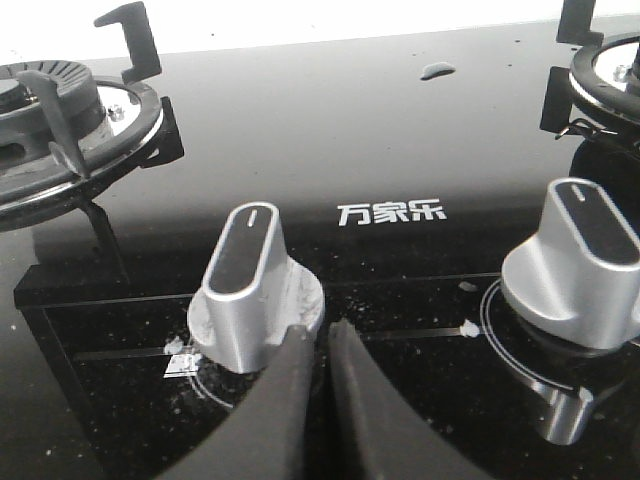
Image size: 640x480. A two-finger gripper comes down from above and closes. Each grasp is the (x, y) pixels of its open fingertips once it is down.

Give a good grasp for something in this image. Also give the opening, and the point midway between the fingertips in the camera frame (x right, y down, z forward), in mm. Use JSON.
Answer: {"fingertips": [[170, 376], [327, 271]], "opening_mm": 63, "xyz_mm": [-21, 32, 162]}

